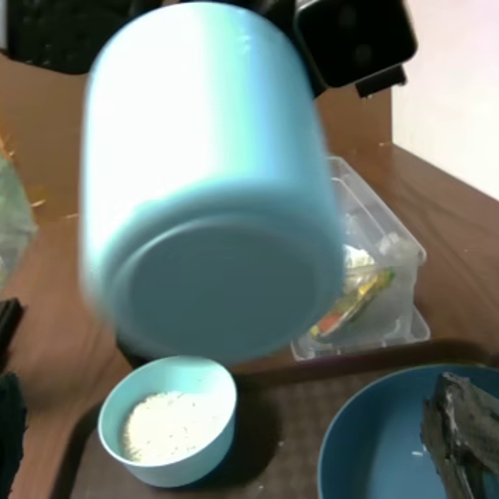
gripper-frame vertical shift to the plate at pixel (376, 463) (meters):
down by 0.218
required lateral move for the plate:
right
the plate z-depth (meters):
0.338
